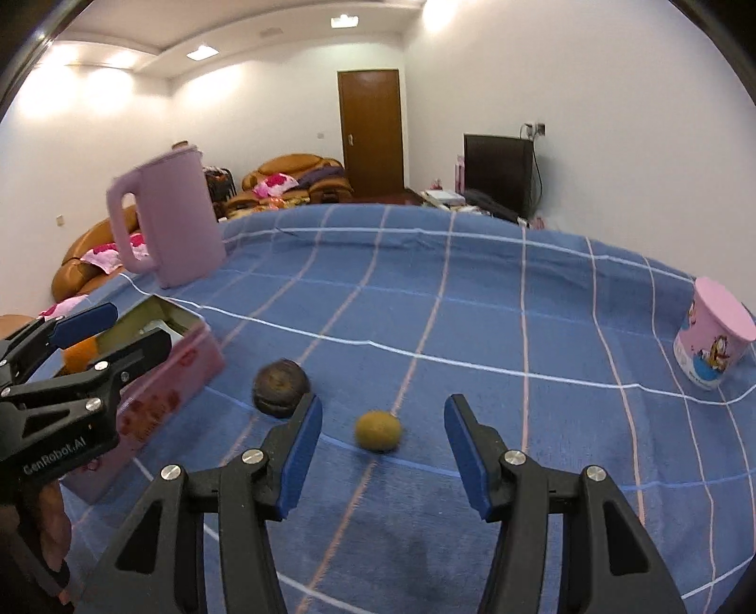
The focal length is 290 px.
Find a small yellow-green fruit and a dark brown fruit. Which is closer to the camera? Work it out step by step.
Small yellow-green fruit: pixel (378, 430), depth ≈ 15.5 cm
Dark brown fruit: pixel (281, 388), depth ≈ 18.2 cm
Compare the depths: 15.5 < 18.2
Answer: small yellow-green fruit
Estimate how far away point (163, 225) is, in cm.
32.8
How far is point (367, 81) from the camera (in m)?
3.028
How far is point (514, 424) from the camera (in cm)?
16.9
